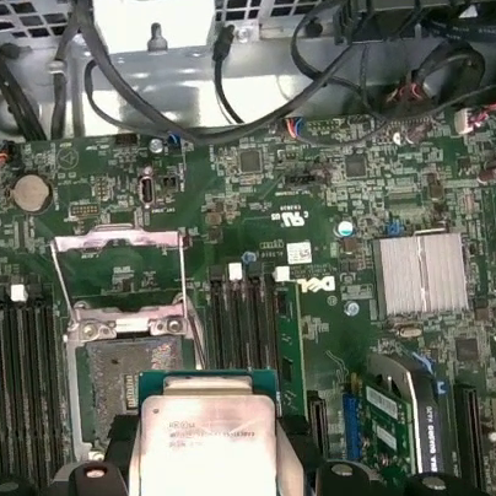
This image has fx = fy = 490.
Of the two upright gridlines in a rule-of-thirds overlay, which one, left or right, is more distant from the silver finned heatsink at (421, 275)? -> left
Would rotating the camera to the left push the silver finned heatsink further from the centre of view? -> yes
